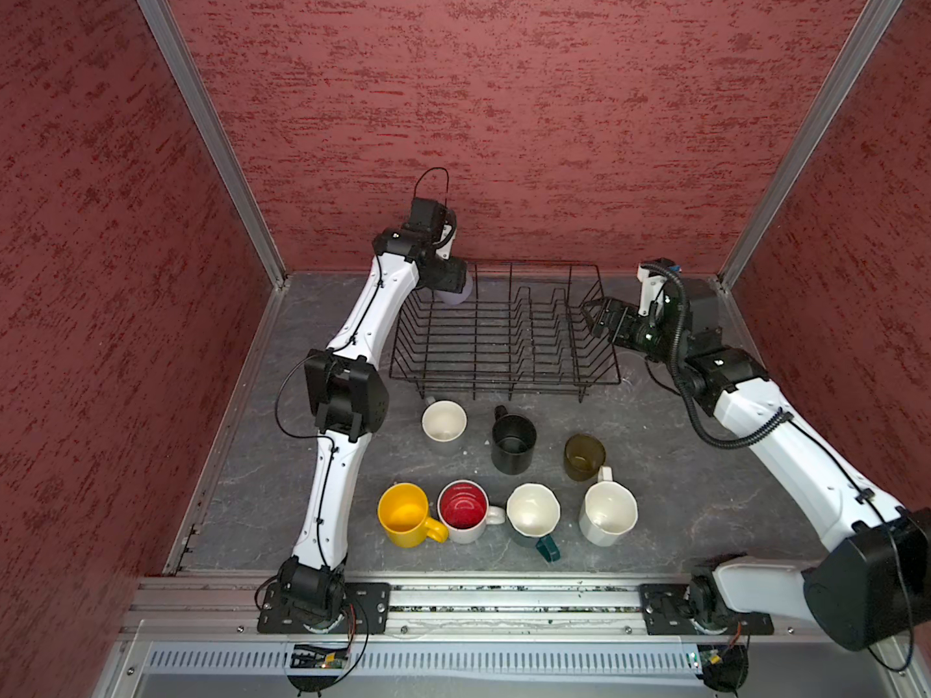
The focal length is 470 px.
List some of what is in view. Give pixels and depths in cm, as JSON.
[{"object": "white mug green handle", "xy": [534, 509], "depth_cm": 82.5}, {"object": "black mug", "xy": [513, 437], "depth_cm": 91.3}, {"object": "yellow mug", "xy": [403, 509], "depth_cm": 84.0}, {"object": "white mug grey outside", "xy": [442, 420], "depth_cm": 90.9}, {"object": "white mug red inside", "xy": [464, 507], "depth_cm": 85.6}]
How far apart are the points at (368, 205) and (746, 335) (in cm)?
99.3
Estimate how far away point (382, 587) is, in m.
0.77
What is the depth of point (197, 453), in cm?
92.8
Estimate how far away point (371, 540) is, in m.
0.82
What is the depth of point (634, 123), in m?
0.95
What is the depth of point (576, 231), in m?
1.16
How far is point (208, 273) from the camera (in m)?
0.96
